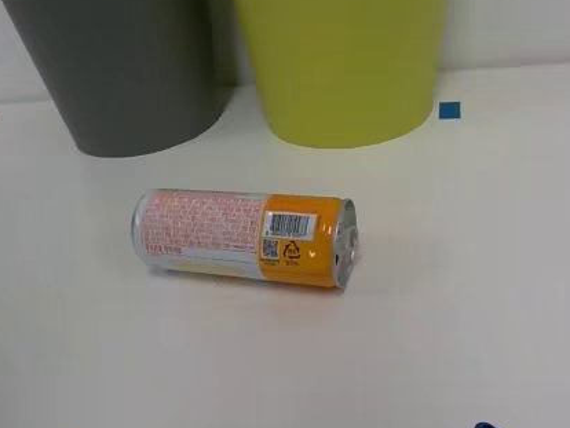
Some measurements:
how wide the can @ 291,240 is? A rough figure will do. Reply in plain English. 5 cm or so.
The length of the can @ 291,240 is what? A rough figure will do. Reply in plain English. I'd put the can @ 291,240 at 14 cm.
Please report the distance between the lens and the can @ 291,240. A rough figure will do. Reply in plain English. Looks like 30 cm.
